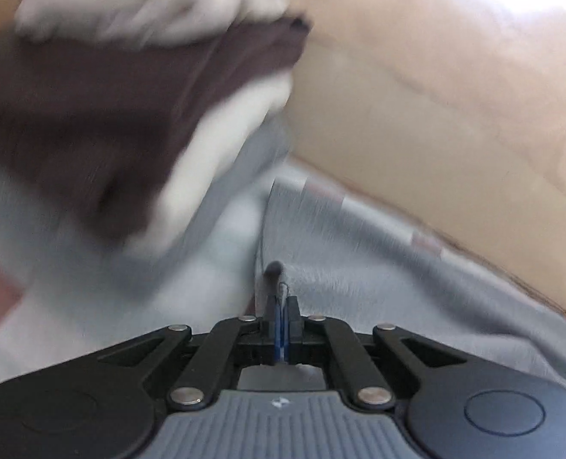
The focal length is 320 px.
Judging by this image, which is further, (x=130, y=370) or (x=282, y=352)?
(x=282, y=352)

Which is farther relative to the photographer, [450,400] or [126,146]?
[126,146]

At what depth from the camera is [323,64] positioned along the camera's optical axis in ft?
1.407

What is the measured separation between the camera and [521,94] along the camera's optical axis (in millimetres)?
374

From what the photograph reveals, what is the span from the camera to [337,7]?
14.99 inches

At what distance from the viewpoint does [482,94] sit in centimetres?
39.6

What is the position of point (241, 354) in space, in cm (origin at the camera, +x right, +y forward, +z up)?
(-1.3, 9.6, -4.0)

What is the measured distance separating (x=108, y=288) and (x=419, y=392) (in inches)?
10.86

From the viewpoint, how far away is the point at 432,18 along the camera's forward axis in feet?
1.171

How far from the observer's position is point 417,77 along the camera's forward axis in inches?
16.16

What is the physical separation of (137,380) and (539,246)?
73.1 cm

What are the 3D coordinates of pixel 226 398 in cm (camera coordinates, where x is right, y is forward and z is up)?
(-1.2, 6.1, -3.6)

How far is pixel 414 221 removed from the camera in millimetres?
536

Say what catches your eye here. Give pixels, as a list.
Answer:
- large grey fleece garment (382, 289)

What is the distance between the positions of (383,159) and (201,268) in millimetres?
334

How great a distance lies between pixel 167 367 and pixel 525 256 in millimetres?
712

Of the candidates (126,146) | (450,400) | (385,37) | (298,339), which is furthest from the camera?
(385,37)

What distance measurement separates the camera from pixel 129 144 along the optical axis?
0.494 feet
